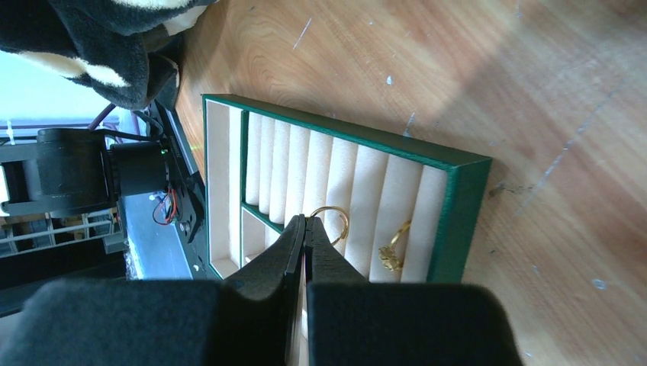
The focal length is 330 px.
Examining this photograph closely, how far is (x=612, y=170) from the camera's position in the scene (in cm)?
9.1

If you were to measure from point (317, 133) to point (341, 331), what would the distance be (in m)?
0.141

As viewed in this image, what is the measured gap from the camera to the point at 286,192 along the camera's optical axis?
0.194 metres

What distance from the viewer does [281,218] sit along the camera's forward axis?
0.202 m

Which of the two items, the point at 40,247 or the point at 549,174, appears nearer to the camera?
the point at 549,174

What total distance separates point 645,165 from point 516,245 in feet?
0.139

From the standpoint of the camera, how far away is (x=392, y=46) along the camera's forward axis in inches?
5.60

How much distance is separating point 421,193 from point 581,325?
64 millimetres

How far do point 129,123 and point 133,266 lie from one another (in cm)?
48.5

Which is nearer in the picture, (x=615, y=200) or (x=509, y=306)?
(x=615, y=200)

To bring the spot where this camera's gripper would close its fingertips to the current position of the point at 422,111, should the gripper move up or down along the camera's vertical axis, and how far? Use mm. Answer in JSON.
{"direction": "up", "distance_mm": 48}

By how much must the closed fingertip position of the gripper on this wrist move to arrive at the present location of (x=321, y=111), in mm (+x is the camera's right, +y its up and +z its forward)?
(7, 58, 35)

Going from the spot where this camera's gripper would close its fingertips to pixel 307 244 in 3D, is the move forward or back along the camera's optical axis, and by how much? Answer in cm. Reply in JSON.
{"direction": "back", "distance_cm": 4.4}

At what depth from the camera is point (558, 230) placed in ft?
0.338

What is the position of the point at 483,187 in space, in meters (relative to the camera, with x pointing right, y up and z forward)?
(0.059, -0.002, 0.118)

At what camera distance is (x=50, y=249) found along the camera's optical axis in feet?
14.093

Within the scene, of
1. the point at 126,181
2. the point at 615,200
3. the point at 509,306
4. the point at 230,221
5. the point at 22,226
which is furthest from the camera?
the point at 22,226

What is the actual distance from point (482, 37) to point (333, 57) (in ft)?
0.258

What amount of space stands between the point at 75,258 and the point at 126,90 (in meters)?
5.110

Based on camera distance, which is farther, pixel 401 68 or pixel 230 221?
pixel 230 221

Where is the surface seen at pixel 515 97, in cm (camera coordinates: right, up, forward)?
(6.4, 2.8, 10.8)

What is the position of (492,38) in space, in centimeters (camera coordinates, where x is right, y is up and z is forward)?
(5.9, 4.9, 11.1)

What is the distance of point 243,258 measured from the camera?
244 millimetres

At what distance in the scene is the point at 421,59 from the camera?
0.132 metres

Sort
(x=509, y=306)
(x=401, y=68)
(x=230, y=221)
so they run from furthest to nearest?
(x=230, y=221), (x=401, y=68), (x=509, y=306)

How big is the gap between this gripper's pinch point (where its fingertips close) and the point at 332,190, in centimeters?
2.4

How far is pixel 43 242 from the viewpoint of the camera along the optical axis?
433.2 centimetres
